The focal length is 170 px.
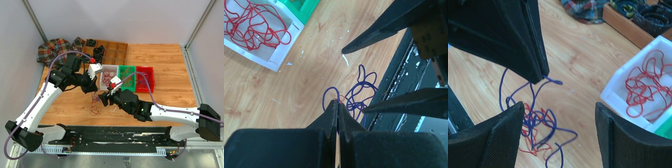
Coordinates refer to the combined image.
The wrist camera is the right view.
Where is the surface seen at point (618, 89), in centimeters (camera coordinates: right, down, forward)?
(12.7, 1.3, 36.9)

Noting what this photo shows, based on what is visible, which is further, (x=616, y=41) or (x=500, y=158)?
(x=616, y=41)

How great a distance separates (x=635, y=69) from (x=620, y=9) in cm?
19.1

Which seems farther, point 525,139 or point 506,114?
point 525,139

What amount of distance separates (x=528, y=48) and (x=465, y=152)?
79mm

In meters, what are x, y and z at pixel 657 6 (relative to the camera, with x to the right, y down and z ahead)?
(0.247, -0.195, 0.421)

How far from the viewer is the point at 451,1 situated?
9.7cm

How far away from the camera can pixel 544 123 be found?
1.233ft

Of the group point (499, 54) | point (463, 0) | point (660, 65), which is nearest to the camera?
point (463, 0)

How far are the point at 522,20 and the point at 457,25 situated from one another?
0.137ft

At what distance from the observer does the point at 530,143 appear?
358 millimetres

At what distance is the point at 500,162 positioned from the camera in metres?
0.096

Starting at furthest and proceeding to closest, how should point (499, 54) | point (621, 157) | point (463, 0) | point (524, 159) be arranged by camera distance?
point (524, 159)
point (499, 54)
point (463, 0)
point (621, 157)

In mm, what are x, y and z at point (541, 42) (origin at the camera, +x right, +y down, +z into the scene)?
(-14, -32, 132)

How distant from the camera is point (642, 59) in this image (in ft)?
1.156

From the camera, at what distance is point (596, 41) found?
481mm

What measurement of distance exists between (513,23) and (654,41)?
347 mm

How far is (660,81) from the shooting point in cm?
38.3

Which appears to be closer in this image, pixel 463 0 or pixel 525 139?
pixel 463 0

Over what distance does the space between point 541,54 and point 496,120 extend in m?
0.061

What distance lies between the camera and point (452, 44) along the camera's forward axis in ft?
0.403

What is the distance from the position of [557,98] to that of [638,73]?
0.191 metres

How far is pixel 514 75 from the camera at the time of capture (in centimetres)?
45.8
